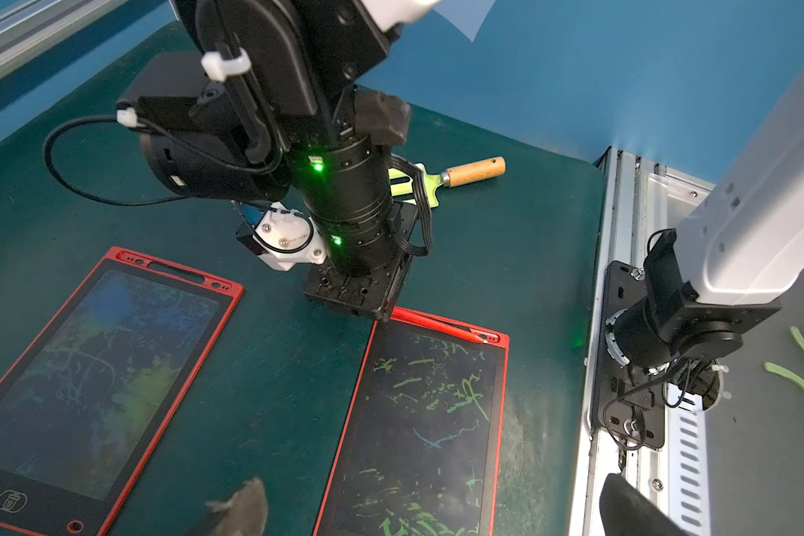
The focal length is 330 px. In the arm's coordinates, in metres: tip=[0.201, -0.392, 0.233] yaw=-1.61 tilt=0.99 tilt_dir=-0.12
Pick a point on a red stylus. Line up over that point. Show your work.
Red stylus: at (441, 326)
Where the gripper would land: (400, 491)
Gap right in the picture ≈ 0.037 m
Gap up in the picture ≈ 0.141 m
Picture right, in the arm's axes = (cos(yaw), sin(yaw)) = (cos(-1.61), sin(-1.61)) = (-0.039, -0.999)
Picture up, in the arm's axes = (-sin(yaw), cos(yaw)) = (0.999, -0.039)
Move = gap right × picture right + gap up × picture up = 0.037 × (-0.039, -0.999) + 0.141 × (0.999, -0.039) = (0.139, -0.042) m
Goal = tip + move = (0.201, -0.392) + (0.139, -0.042) = (0.340, -0.434) m
Length of the move = √(0.139² + (-0.042)²) = 0.145 m
Lined up before moving (within 0.02 m)? 0.145 ≥ 0.02, so no
